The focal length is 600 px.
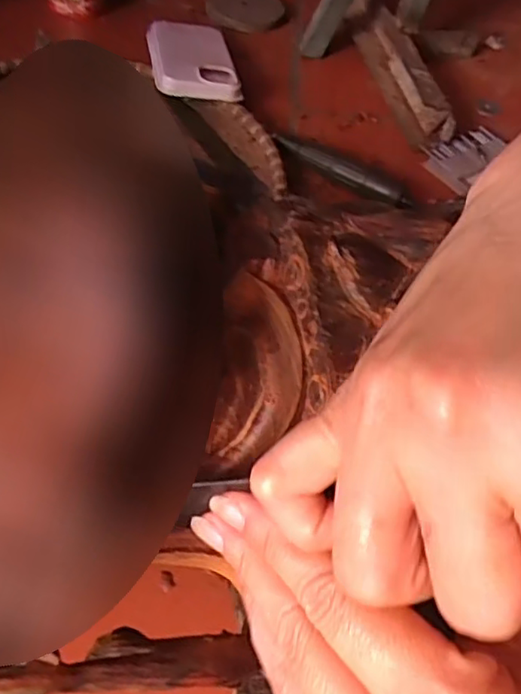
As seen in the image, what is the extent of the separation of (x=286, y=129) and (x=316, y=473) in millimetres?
556

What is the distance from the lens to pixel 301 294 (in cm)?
22.5

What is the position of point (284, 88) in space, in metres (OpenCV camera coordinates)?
(0.028, -0.293, 0.673)

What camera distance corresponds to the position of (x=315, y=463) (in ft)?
0.502

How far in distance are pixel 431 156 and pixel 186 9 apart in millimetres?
393

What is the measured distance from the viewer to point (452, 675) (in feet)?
0.436

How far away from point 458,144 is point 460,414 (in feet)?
1.899

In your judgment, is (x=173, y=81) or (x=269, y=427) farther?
(x=173, y=81)

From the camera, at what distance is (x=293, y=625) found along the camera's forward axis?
6.40 inches

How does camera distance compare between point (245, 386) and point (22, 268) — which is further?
point (245, 386)

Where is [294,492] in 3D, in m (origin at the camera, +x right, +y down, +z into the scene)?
(0.008, 0.037, 0.153)

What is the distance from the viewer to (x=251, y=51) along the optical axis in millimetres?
715

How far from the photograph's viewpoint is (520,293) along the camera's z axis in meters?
0.133

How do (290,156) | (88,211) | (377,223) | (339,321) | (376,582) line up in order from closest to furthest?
(376,582) → (88,211) → (339,321) → (377,223) → (290,156)

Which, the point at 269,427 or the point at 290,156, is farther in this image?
the point at 290,156

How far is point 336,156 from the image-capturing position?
22.77 inches

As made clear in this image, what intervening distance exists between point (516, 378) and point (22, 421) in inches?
5.78

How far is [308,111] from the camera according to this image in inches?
25.38

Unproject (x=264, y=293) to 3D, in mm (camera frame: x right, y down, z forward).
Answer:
(2, -21, 236)

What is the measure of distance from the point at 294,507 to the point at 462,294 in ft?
0.219

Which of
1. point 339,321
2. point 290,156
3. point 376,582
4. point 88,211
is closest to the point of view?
point 376,582

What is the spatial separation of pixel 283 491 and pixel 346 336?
79mm

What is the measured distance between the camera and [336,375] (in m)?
0.205
